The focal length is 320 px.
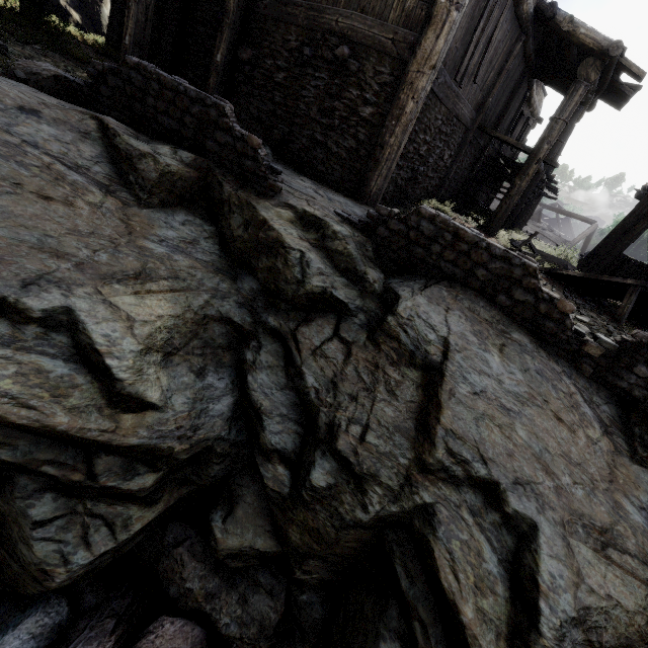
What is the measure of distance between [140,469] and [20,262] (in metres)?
2.35

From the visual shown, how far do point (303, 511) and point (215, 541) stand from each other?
4.13 feet

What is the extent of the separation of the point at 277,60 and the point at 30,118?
5639mm

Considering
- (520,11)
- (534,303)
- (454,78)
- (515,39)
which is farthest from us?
(515,39)

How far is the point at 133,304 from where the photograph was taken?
350 centimetres

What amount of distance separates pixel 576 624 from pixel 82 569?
4.84 metres

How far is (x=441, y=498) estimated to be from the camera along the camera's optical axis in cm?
339

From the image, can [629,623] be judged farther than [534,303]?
No

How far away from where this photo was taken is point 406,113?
608 centimetres

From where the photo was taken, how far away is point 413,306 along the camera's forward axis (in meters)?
4.31

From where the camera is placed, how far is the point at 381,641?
3.45 meters

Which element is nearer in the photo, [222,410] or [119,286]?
[119,286]

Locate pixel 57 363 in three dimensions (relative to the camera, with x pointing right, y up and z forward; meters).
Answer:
(-2.52, -0.38, 3.06)

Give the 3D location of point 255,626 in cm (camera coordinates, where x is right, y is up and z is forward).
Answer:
(-87, -383, 411)

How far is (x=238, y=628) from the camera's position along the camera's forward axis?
407cm

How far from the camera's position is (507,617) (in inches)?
118

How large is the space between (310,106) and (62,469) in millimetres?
7721

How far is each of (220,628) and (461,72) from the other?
10.7m

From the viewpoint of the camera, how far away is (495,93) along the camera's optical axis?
9.90 metres

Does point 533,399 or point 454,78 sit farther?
point 454,78

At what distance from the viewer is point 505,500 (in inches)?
130

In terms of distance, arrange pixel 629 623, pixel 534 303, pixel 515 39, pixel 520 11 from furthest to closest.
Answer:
pixel 515 39, pixel 520 11, pixel 534 303, pixel 629 623

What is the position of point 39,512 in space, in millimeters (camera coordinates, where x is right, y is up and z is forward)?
(-2845, -1892, 3246)
